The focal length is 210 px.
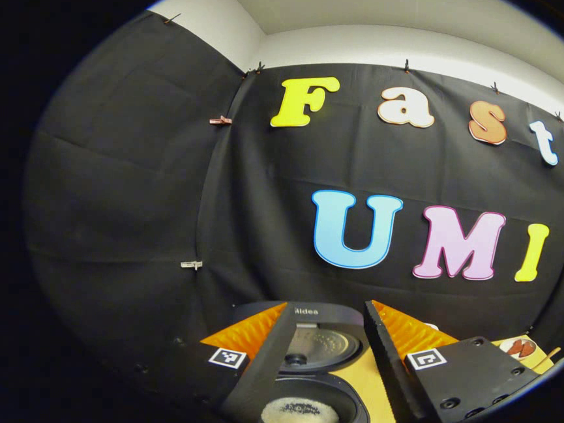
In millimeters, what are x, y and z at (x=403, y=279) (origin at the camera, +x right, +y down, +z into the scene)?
(422, 288, 630)

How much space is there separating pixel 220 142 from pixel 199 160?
0.507 ft

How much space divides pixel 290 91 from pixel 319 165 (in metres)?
0.488

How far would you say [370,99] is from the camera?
2.365 feet

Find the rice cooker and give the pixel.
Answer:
(306, 388)

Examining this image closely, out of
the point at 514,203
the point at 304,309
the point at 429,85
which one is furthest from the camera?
the point at 429,85

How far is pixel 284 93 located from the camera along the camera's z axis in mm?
891

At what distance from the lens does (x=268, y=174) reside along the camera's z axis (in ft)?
2.896

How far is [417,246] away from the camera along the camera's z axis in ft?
2.031

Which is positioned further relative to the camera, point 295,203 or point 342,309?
point 295,203

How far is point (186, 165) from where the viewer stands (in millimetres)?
816

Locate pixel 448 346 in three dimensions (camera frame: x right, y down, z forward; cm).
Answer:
(6.5, 6.9, 5.0)

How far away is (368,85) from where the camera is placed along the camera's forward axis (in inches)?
28.68

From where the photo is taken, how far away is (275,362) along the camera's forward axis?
8.5 centimetres

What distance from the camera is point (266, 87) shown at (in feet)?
3.088

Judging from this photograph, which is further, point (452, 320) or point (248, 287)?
point (248, 287)

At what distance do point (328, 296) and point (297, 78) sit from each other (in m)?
1.156

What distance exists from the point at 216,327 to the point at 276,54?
1.784 meters
